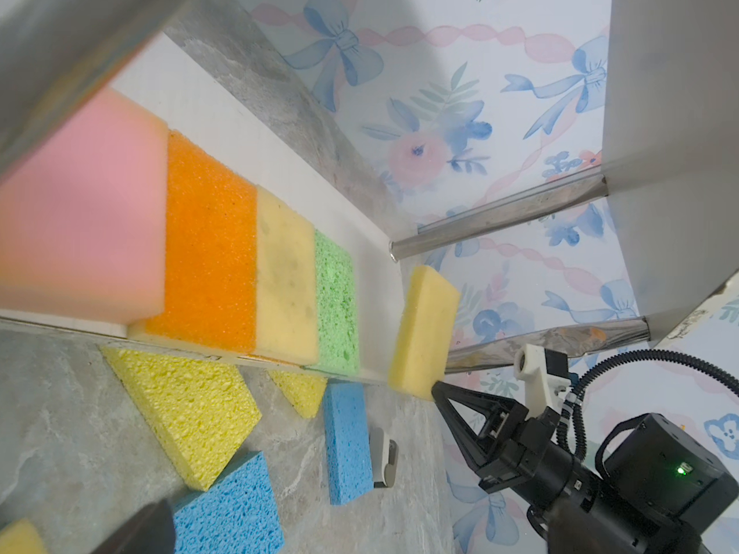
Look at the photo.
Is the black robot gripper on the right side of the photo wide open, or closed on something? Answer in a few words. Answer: Closed on a yellow sponge
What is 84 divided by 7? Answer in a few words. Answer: It is 12
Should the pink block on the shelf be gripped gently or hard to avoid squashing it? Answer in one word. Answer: Gently
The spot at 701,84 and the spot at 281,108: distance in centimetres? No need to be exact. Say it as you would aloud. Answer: forty-three centimetres
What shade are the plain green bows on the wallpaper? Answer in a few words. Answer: The bows are blue, not green
